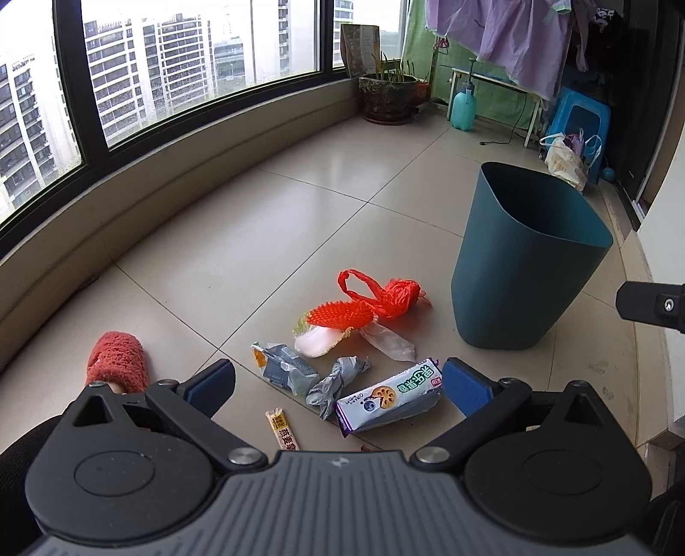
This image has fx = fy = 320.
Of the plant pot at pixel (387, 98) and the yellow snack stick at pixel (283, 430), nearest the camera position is the yellow snack stick.
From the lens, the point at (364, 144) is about 1205 millimeters away.
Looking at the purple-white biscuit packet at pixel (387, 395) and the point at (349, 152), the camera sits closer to the purple-white biscuit packet at pixel (387, 395).
